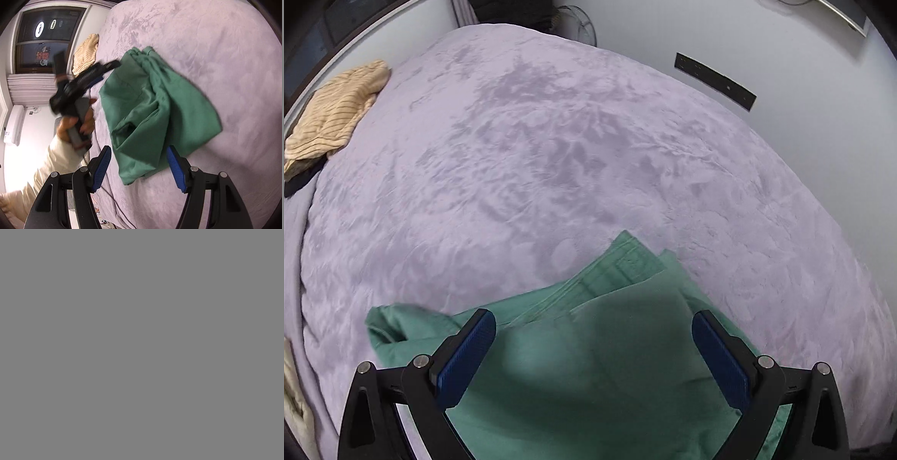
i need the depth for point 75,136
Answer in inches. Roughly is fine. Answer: 7 inches
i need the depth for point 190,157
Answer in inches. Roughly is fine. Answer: 6 inches
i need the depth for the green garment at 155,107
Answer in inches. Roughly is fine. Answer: 7 inches
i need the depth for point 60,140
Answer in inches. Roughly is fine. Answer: 6 inches
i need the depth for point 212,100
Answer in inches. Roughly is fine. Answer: 4 inches
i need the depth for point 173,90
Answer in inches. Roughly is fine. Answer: 6 inches
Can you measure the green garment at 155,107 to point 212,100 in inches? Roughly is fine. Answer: 3 inches
